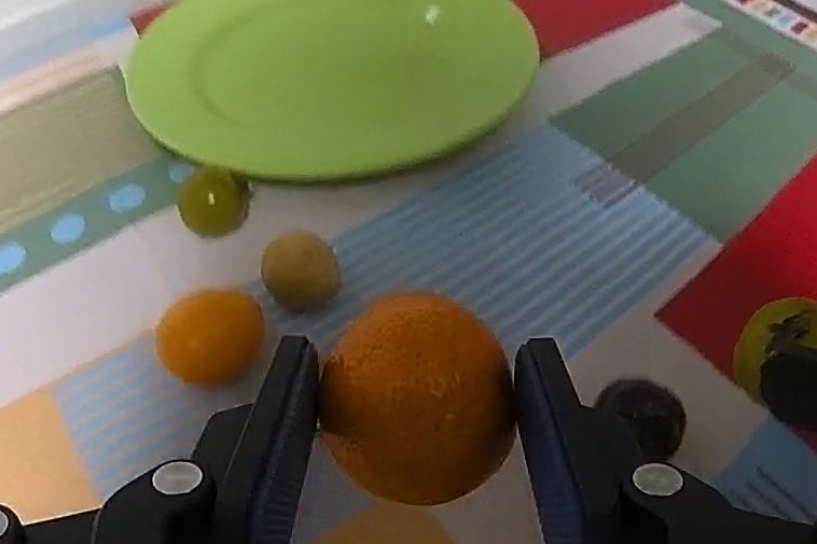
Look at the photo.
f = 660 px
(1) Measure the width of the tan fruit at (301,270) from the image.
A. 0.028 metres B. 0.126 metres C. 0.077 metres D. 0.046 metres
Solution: A
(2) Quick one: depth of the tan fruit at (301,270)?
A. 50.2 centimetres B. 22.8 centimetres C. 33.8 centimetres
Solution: B
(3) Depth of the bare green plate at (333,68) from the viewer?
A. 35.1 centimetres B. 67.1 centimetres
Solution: A
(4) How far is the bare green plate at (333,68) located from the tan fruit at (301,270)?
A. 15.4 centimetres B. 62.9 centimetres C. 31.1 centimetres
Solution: A
